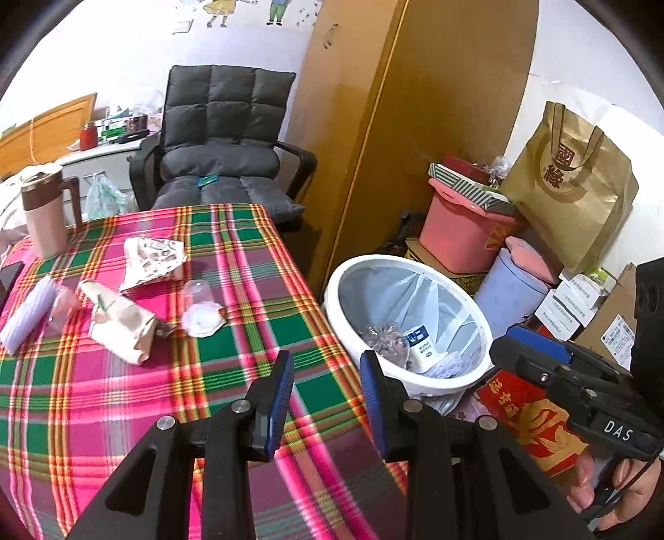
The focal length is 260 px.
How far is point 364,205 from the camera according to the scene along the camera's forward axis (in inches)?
25.14

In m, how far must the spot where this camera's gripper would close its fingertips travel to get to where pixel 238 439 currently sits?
0.074

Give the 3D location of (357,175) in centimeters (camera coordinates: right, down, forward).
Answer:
(6.8, -28.1, 57.3)

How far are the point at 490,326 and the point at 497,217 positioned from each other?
0.943 feet

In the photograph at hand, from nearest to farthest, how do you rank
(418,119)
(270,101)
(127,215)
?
(127,215) → (418,119) → (270,101)

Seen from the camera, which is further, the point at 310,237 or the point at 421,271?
the point at 310,237

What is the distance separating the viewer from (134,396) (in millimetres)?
151

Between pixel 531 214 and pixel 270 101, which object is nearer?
pixel 531 214

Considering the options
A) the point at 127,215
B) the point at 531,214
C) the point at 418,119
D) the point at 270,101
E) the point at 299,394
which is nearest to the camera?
the point at 299,394

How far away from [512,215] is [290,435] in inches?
26.93

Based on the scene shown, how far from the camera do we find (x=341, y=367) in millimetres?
229

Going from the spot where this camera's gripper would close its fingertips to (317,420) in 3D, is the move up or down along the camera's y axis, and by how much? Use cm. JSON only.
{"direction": "down", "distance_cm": 6.8}

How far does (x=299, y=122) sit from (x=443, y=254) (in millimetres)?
783

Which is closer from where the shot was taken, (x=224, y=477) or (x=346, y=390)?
(x=224, y=477)

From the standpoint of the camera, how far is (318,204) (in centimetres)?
73.8

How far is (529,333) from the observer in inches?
5.62

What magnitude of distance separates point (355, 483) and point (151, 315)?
0.215 m

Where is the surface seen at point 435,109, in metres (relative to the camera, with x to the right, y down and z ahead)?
(0.272, -0.464, 0.487)

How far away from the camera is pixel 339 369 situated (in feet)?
0.747

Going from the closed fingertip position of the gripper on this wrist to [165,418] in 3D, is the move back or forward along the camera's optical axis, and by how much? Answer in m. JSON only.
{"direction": "back", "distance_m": 0.066}

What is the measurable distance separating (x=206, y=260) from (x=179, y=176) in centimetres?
56.6

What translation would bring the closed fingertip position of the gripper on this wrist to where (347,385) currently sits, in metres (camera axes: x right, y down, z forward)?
(0.016, 0.049, 0.086)

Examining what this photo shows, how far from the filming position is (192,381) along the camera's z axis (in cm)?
18.1

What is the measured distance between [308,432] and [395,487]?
0.084 meters

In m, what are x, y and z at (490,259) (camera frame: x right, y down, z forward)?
(0.466, -0.090, 0.628)

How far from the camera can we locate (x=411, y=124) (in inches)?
20.01

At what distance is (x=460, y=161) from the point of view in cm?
54.8
